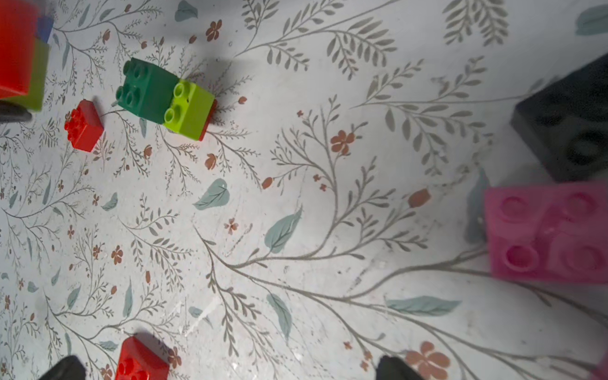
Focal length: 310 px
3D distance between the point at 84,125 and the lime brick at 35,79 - 20 cm
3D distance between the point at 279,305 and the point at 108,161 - 22 cm
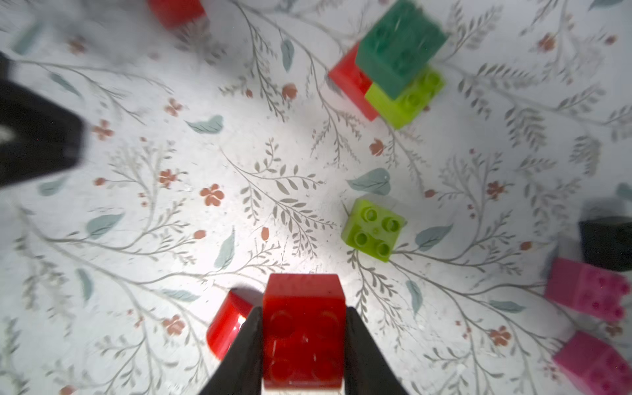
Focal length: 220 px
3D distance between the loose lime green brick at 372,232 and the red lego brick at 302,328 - 8 cm
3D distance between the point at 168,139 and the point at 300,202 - 11 cm
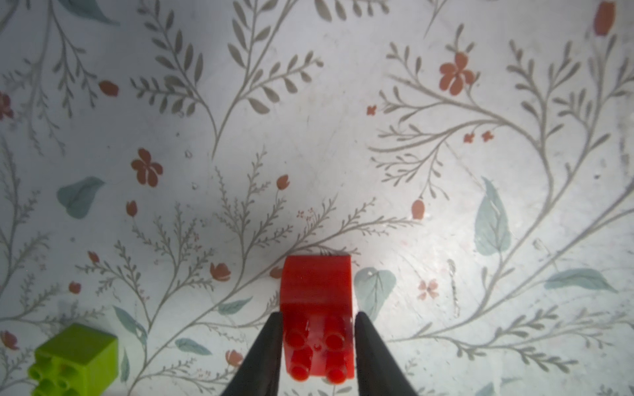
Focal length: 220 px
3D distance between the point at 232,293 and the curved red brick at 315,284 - 6 cm
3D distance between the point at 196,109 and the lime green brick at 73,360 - 15 cm
